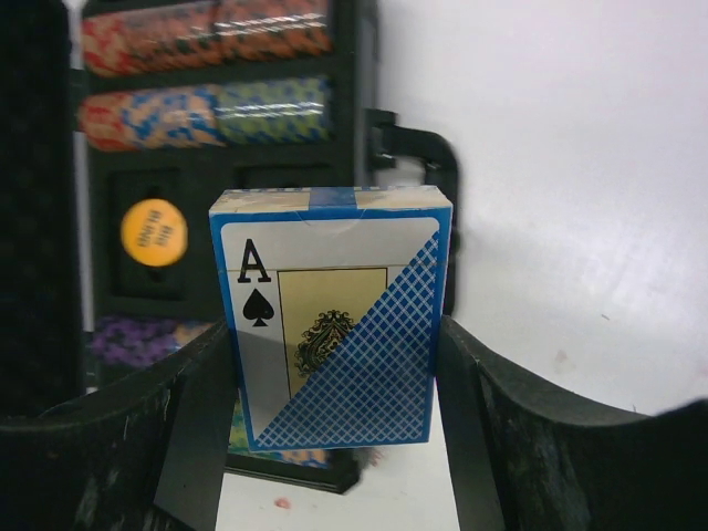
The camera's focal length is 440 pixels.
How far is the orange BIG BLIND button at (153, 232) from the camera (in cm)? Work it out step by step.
True span ≈ 4.9 cm
Opposite edges: (153, 199), (153, 266)
Span in the image = 266 − 199 = 67 px
Distance from the camera = focal length × true span / span in the image = 440 × 4.9 / 67 = 32.2 cm
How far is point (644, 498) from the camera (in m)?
0.045
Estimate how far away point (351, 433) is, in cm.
15.0
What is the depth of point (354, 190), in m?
0.131
